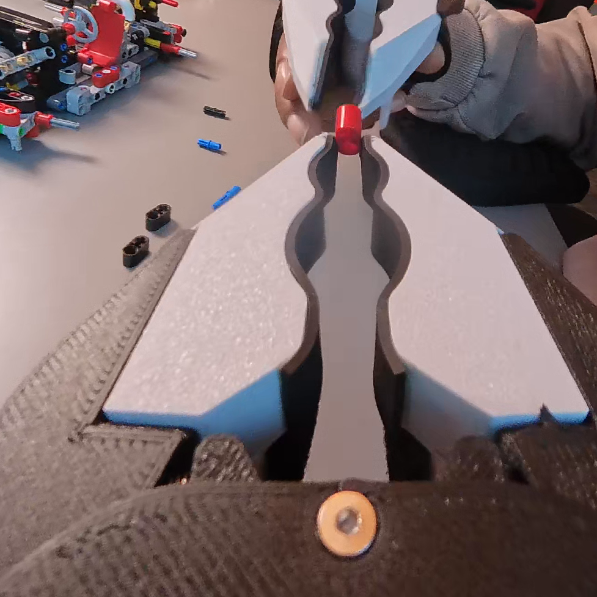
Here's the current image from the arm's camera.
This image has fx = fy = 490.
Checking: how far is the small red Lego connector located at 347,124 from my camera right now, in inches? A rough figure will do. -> roughly 5 inches
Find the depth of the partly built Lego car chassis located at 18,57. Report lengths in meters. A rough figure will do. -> roughly 0.28 meters
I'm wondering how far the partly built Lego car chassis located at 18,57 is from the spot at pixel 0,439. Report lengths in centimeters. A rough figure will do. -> roughly 30 centimeters
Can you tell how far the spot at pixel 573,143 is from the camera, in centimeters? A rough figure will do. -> roughly 36 centimeters
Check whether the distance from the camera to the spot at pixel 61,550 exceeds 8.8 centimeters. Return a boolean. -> false
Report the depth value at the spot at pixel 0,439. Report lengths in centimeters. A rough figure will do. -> roughly 7 centimeters
